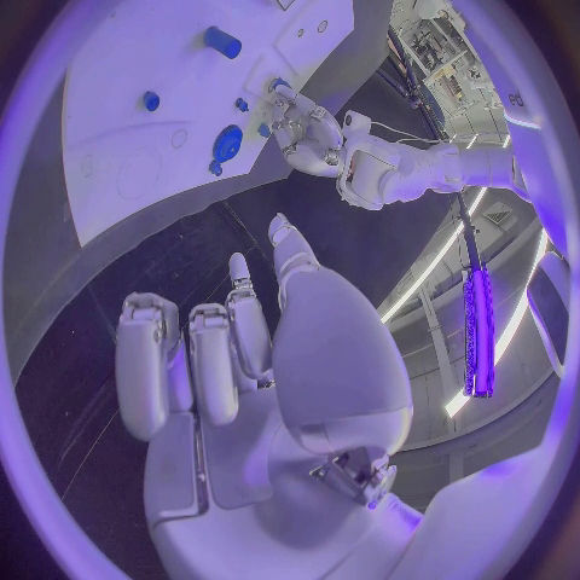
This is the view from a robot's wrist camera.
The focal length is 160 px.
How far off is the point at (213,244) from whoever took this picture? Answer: Maybe 0.757 metres.
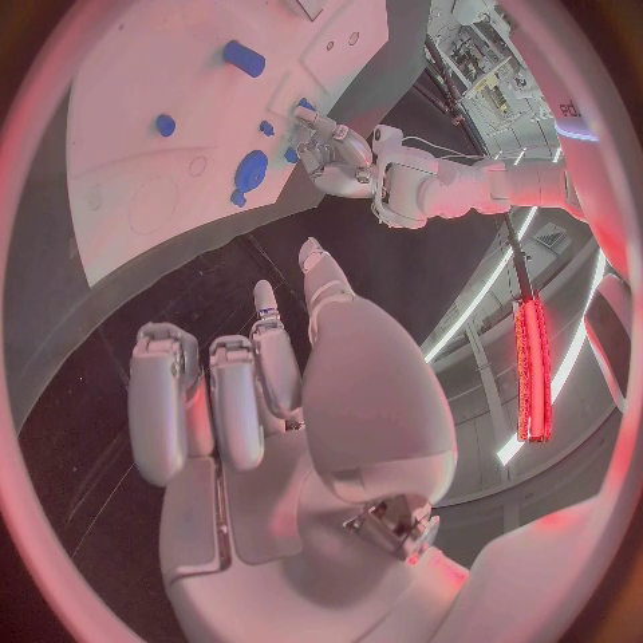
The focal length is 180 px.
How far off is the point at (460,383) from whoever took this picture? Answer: Maybe 2.113 metres.
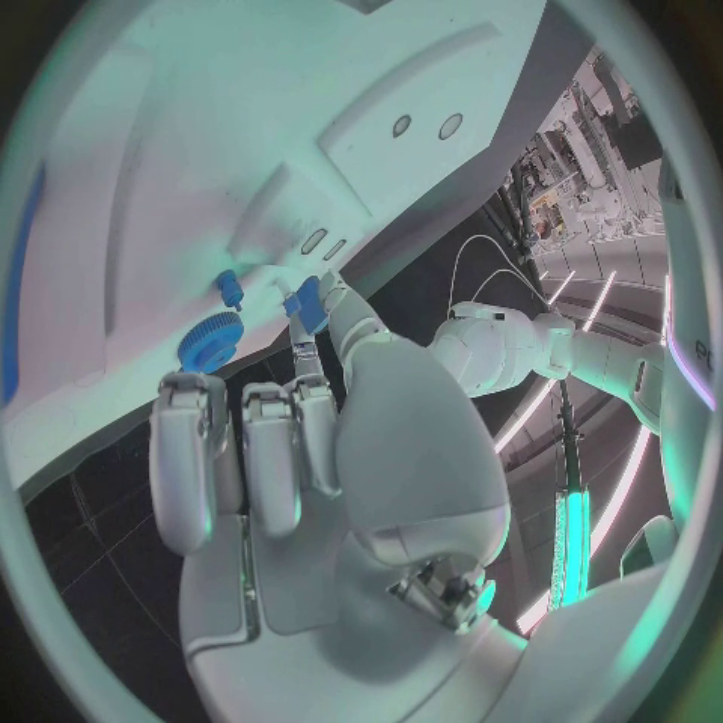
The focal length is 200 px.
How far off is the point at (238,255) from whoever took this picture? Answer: Maybe 0.096 metres.
